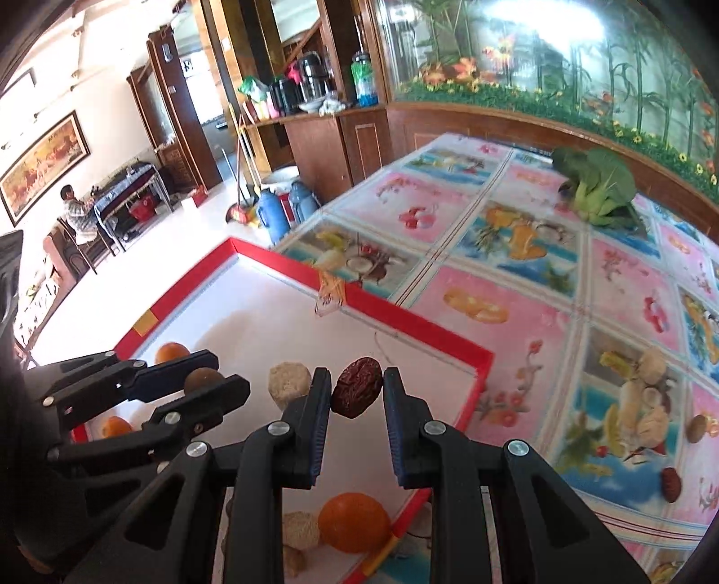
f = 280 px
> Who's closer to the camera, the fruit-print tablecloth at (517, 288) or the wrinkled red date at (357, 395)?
wrinkled red date
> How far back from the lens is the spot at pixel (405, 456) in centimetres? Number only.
6.9
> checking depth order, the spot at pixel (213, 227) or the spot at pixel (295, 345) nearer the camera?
spot at pixel (295, 345)
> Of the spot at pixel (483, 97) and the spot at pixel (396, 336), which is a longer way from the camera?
spot at pixel (483, 97)
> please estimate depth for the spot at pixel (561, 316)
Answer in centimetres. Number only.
17.4
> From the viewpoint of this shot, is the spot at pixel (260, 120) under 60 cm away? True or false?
False
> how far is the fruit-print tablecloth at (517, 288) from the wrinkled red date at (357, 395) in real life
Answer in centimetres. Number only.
16.9
